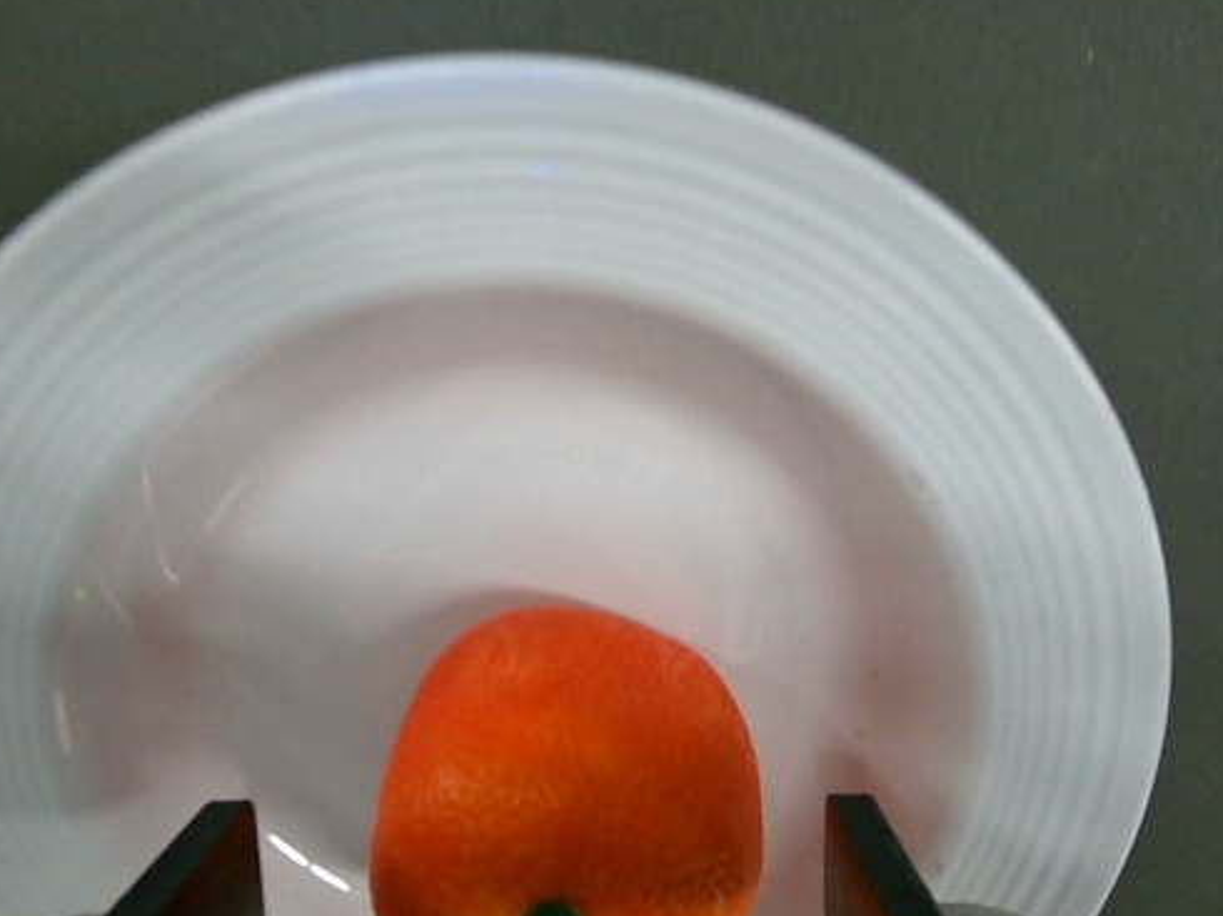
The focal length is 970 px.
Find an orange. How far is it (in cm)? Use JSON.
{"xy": [567, 812], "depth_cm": 13.9}
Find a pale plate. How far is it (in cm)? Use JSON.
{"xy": [500, 185], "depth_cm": 14.2}
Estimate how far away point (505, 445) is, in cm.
16.8
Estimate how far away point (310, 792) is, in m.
0.188
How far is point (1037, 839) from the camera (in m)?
0.169
